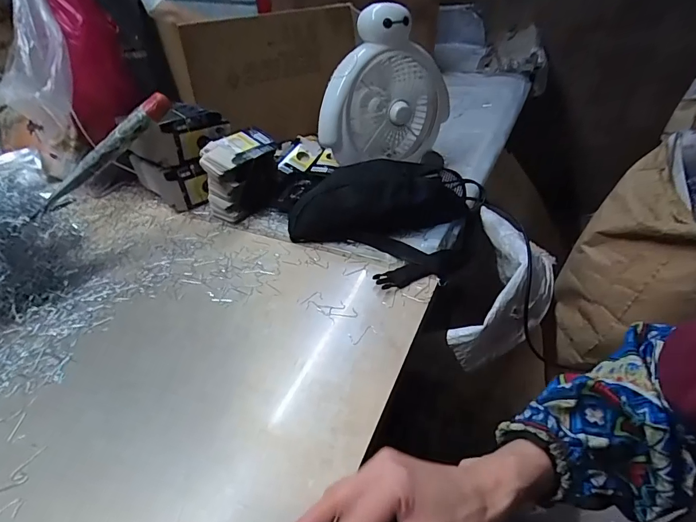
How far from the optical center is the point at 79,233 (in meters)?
0.66

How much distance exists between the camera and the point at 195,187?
0.70m

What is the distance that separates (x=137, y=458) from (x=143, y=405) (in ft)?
0.18

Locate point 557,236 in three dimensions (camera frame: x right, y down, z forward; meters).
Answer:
(0.964, -0.115, 1.892)

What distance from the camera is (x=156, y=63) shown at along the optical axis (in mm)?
720

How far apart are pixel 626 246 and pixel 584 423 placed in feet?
2.29

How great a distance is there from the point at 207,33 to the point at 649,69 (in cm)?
138.5

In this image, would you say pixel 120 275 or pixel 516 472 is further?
pixel 120 275

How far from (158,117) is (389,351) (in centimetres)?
41.3

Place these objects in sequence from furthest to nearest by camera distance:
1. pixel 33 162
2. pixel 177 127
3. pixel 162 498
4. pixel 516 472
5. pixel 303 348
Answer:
1. pixel 33 162
2. pixel 177 127
3. pixel 303 348
4. pixel 162 498
5. pixel 516 472

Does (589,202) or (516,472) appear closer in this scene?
(516,472)

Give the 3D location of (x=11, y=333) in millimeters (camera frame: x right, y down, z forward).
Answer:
(-407, 88, 497)

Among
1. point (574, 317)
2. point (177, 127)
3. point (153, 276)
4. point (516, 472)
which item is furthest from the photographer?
point (574, 317)

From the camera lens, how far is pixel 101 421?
0.41 m

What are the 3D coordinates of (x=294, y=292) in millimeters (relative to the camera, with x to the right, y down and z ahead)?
(-70, 42, 546)

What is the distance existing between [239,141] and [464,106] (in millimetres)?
686

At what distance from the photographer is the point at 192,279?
0.57m

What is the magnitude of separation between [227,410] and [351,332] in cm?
16.0

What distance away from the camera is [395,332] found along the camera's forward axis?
484 millimetres

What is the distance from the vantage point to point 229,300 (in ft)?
1.75

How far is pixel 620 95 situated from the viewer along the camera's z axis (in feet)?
4.63

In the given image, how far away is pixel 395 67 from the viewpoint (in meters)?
0.74

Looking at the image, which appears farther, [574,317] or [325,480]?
[574,317]
